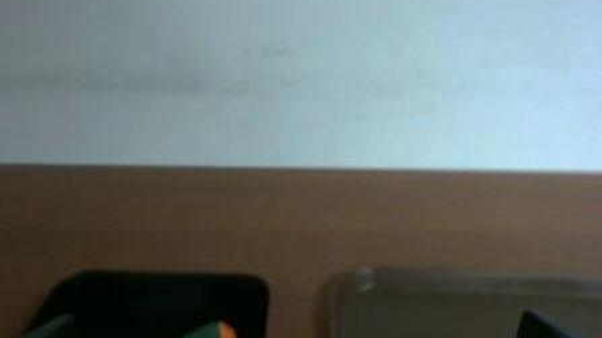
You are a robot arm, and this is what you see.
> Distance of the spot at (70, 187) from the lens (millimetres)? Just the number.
606
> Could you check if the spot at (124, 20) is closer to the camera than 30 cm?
No.
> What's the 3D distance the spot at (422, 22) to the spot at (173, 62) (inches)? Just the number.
12.7
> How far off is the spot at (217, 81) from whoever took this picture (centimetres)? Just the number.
59.1
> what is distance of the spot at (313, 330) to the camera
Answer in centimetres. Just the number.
39.1
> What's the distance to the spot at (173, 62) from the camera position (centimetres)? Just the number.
58.0
